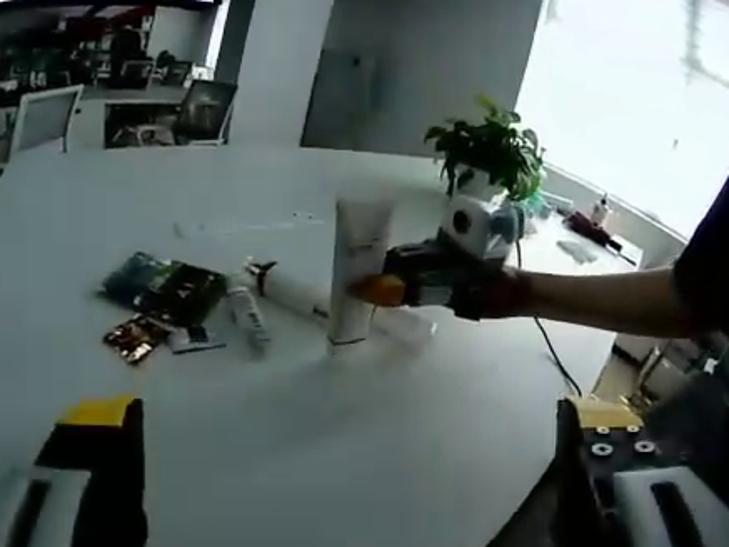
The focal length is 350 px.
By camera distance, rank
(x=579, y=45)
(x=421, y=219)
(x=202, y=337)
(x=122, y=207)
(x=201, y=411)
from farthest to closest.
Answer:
(x=579, y=45) > (x=421, y=219) > (x=122, y=207) > (x=202, y=337) > (x=201, y=411)

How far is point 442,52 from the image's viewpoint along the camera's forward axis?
100.19 inches

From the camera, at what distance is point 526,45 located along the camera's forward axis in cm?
204.4

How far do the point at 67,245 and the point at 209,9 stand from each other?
6.282 meters

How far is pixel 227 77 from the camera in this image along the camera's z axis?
2492mm

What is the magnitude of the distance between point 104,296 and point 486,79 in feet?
9.340

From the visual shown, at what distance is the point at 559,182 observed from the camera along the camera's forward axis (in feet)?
7.134

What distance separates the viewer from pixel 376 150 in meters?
3.291

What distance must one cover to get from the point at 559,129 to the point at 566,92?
0.947ft

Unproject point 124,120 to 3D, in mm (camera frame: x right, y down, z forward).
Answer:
(-1717, -1056, 1904)

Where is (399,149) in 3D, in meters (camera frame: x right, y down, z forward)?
(0.329, -1.142, 3.099)

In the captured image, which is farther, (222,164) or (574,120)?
(574,120)

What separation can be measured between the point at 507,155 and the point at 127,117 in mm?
2447

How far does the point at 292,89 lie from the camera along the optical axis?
272.9 cm

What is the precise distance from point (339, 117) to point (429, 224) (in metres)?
3.000

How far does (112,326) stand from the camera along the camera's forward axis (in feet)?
1.051

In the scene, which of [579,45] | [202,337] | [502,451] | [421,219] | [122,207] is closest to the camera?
[502,451]

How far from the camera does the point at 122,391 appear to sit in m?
0.262

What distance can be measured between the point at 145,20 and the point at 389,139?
183.22 inches

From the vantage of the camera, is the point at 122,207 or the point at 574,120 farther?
the point at 574,120

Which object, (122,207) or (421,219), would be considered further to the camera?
(421,219)

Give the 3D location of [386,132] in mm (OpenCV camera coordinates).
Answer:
(213, -1339, 3165)

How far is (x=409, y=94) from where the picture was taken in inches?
113.95
